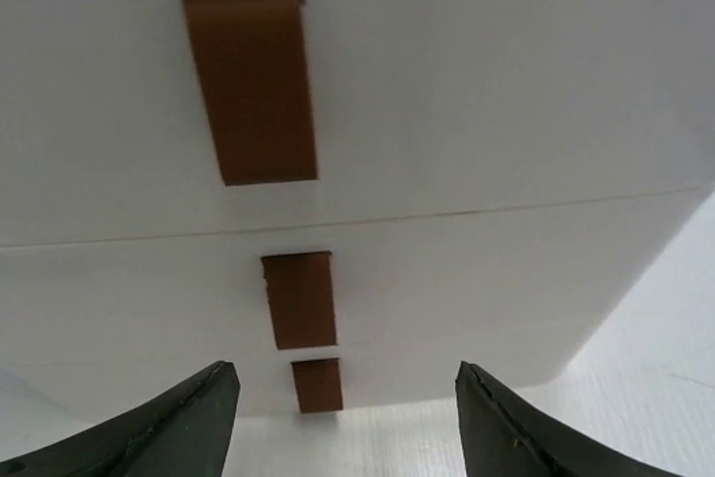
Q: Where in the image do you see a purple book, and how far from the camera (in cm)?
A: There isn't a purple book in this view.
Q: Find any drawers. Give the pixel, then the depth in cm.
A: (477, 282), 18.6 centimeters
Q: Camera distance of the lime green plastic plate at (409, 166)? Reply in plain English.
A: The camera can't see the lime green plastic plate from here.
